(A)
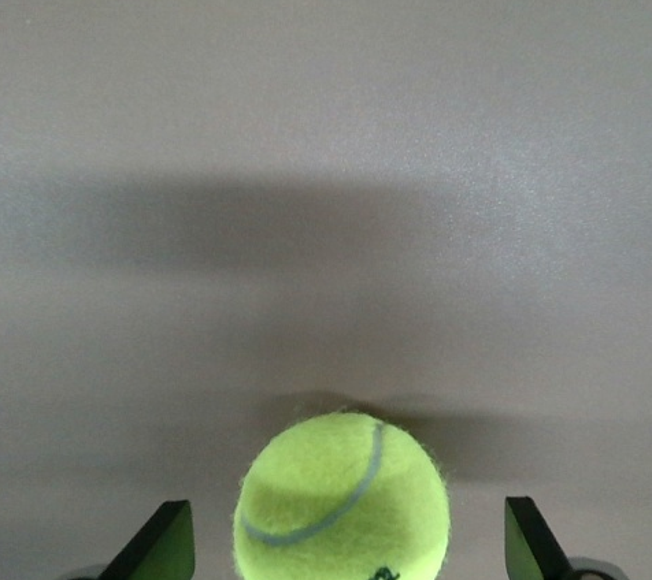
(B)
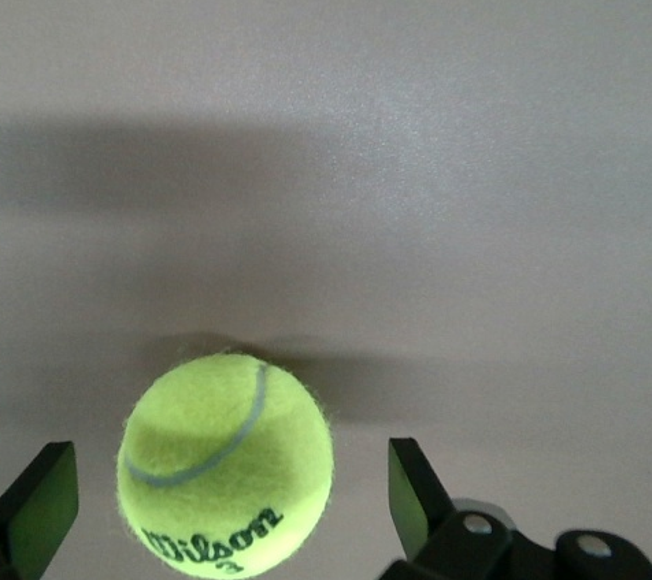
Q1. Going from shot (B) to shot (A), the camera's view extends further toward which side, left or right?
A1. Left

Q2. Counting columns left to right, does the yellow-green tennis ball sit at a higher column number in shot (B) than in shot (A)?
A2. No

